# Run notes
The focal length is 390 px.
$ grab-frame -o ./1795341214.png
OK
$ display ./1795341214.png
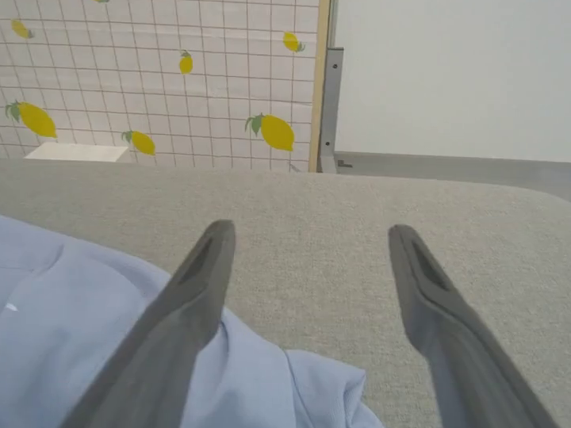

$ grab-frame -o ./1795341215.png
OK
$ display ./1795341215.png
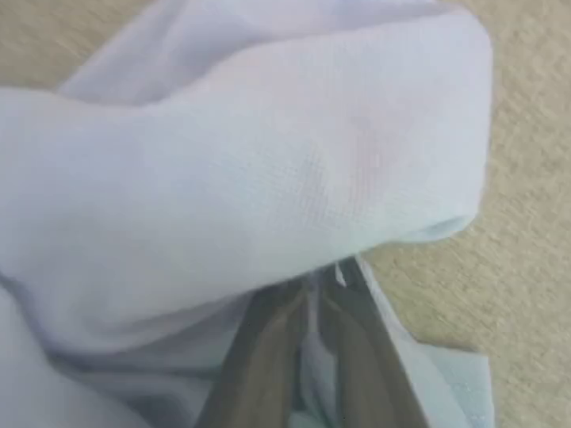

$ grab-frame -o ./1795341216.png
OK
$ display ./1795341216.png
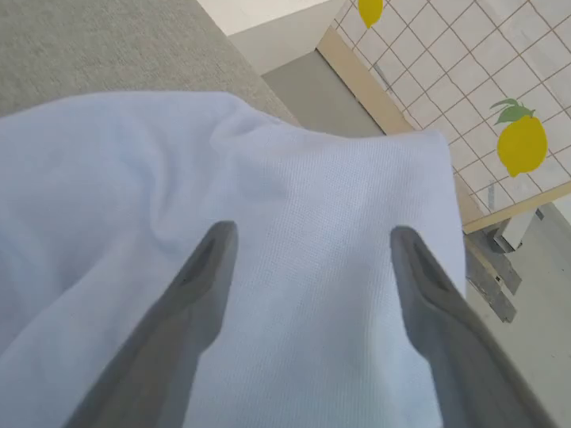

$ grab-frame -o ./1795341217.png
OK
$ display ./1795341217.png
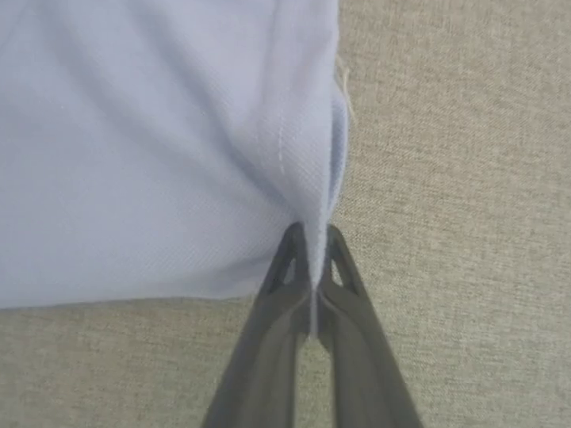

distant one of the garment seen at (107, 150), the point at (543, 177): point at (543, 177)
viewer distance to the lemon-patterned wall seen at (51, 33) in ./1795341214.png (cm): 84.1
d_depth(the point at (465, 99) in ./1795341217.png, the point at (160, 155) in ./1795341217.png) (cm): 3.1
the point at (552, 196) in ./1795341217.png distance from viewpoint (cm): 14.5
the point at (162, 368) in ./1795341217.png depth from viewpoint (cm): 12.7
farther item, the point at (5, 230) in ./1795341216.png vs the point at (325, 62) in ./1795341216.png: point at (325, 62) in ./1795341216.png
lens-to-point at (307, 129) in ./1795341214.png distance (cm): 93.7
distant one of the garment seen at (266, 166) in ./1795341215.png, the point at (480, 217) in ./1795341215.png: point at (480, 217) in ./1795341215.png
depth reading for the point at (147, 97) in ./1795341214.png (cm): 91.4
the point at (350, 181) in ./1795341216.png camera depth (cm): 15.3
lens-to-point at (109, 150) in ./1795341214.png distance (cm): 96.9
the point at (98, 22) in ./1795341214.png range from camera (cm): 82.3
